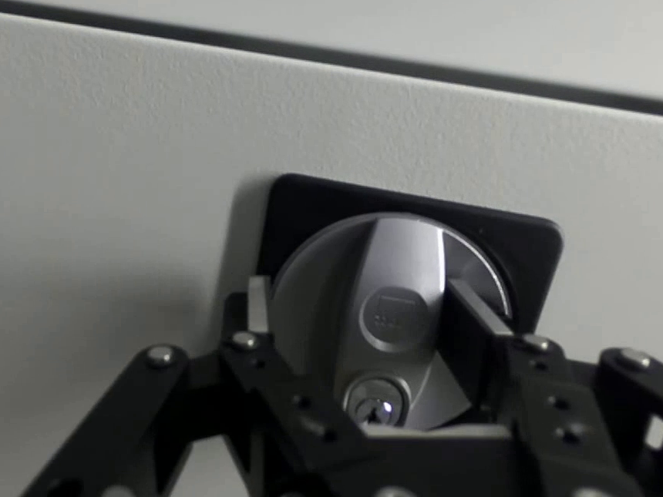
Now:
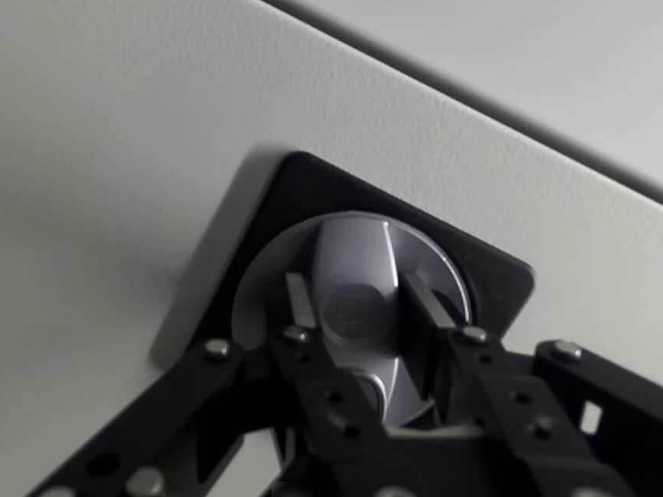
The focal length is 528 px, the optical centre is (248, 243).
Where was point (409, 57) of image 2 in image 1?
[365, 52]
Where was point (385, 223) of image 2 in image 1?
[386, 221]
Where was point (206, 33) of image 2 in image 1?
[166, 91]
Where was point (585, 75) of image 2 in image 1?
[552, 14]
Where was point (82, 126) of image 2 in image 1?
[79, 211]
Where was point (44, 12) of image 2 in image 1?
[16, 120]
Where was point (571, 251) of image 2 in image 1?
[593, 195]
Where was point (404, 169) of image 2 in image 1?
[393, 161]
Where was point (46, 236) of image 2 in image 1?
[77, 320]
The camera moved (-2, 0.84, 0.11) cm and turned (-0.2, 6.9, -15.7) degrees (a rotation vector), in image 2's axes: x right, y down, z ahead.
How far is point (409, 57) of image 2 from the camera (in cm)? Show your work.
Match in image 1: (365, 52)
Lens distortion: small
Corrected for the turn = (365, 52) rotated by (0.2, -6.9, 15.7) degrees = (347, 84)
Shift in x = 347 - 409 = -62 px
Pixels from centre = 347 - 248 = 99 px
Depth = (focal length * move right - pixels from centre * move ahead) / shift = (528 * (-2) - 99 * 0.11) / (-62) = (-1056 - 10.89) / (-62) = -1066.89 / (-62) = 17.2 cm
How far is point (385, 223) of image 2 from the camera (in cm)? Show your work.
Match in image 1: (386, 221)
Lens distortion: small
Corrected for the turn = (386, 221) rotated by (0.2, -6.9, 15.7) degrees = (322, 248)
Shift in x = 322 - 385 = -63 px
Pixels from centre = 322 - 248 = 74 px
Depth = (focal length * move right - pixels from centre * move ahead) / shift = (528 * (-2) - 74 * 0.11) / (-63) = (-1056 - 8.14) / (-63) = -1064.14 / (-63) = 16.9 cm
